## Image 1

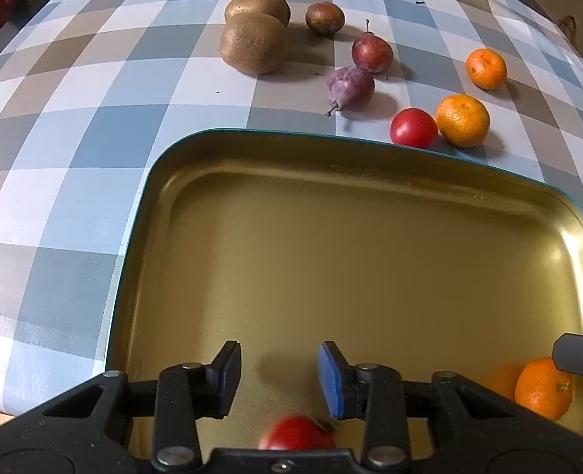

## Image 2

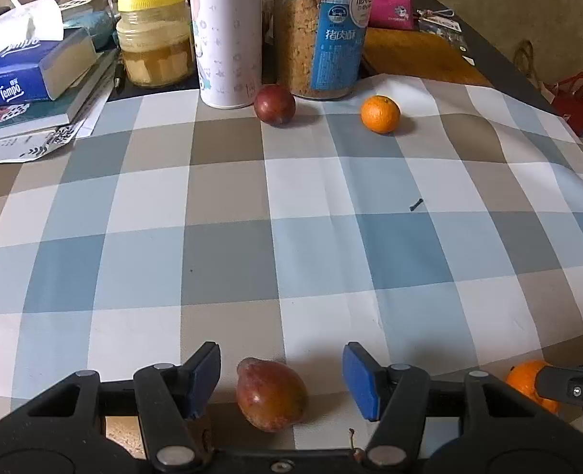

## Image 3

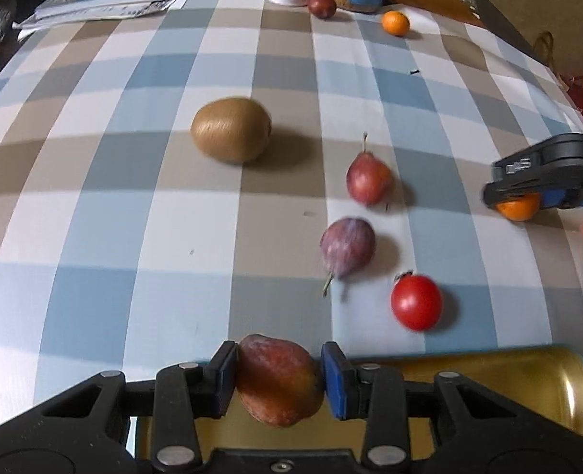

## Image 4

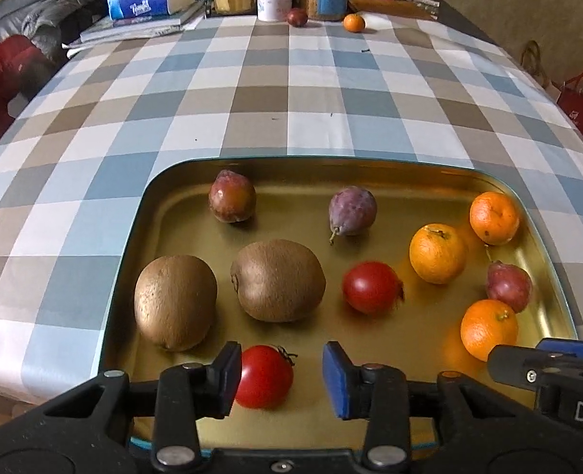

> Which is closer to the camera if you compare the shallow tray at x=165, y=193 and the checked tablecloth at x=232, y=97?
The shallow tray
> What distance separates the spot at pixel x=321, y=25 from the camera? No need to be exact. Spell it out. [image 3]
Forty-one centimetres
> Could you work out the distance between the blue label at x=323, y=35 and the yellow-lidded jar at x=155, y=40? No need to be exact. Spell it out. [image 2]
Seventeen centimetres
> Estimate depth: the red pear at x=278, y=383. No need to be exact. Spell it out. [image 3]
Thirteen centimetres
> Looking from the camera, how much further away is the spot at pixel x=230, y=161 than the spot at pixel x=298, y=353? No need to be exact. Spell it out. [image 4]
Six centimetres
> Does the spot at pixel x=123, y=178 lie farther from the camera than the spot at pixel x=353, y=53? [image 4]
No
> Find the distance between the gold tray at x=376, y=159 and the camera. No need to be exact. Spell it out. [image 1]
Twenty-one centimetres
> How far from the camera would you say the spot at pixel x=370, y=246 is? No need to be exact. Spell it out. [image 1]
Twenty-one centimetres
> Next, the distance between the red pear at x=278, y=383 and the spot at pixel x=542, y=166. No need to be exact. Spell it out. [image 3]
Twenty-one centimetres
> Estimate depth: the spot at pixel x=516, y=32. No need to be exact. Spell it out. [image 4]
One hundred forty-six centimetres
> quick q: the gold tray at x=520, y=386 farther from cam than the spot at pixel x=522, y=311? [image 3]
No
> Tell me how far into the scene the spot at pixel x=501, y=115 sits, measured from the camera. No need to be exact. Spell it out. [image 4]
Forty-one centimetres
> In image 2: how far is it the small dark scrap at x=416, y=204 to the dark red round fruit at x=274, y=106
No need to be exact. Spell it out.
Fifteen centimetres
